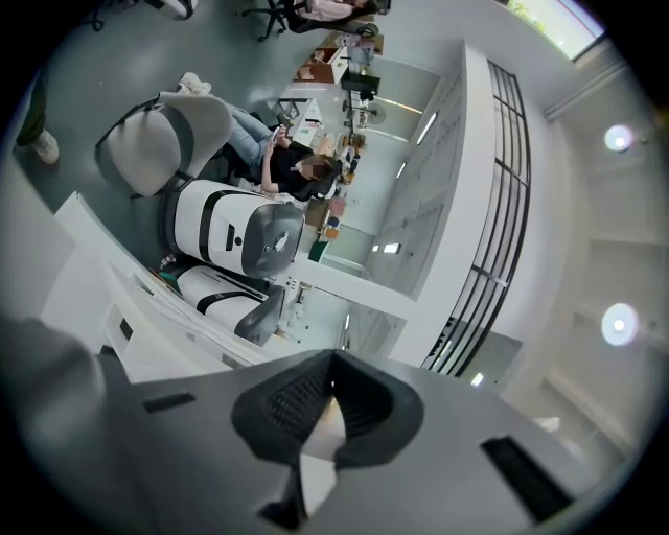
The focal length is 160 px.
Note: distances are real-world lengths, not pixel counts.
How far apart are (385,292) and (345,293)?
1.350ft

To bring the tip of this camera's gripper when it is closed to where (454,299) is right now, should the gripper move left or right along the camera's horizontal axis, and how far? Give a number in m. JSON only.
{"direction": "right", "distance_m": 1.300}

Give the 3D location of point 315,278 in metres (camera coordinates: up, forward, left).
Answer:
(-0.091, 1.619, 0.209)

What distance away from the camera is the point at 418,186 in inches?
128.93

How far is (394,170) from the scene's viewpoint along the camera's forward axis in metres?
5.70

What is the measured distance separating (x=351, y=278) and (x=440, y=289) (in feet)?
3.14

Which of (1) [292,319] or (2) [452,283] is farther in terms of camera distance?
(1) [292,319]

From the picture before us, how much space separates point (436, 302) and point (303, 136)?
249.5 cm

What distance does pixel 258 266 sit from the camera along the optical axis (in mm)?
918

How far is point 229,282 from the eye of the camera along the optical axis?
48.57 inches

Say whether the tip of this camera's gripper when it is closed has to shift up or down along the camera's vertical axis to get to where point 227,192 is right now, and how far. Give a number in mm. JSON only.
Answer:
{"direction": "up", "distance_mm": 558}

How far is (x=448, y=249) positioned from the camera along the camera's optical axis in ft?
4.63

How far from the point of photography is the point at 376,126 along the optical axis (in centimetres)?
491.6

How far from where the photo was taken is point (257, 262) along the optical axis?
881 millimetres

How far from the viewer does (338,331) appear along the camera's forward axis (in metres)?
6.27

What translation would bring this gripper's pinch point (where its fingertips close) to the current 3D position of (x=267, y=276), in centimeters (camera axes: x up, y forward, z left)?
(0.5, 99.3, 49.2)

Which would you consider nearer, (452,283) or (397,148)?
(452,283)

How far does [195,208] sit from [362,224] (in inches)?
244.70

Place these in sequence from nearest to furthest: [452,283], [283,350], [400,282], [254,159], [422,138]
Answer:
[254,159] < [452,283] < [283,350] < [400,282] < [422,138]

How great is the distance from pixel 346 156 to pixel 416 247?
16.461 feet

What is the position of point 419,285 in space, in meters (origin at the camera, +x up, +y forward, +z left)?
(-0.175, 1.600, -0.920)

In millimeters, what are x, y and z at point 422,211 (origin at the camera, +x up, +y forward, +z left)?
(1069, 2586, -1603)

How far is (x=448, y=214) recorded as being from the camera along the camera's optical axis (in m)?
1.37

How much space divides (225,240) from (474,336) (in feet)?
9.74

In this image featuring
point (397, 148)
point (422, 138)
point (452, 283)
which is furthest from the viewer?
point (397, 148)

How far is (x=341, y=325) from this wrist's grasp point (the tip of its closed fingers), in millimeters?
6708

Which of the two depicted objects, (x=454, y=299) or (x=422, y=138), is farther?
(x=422, y=138)
